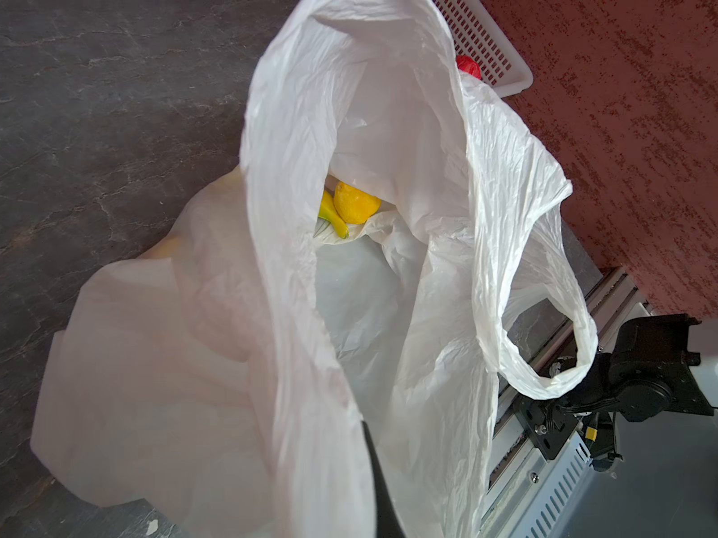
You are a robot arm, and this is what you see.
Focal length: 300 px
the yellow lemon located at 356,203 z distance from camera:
12 inches
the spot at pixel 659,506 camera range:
16 inches
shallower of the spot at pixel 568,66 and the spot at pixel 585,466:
the spot at pixel 585,466
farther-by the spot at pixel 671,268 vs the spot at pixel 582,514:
7 inches
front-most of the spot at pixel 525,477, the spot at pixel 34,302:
the spot at pixel 34,302
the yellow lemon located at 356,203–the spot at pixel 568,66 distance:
21 inches
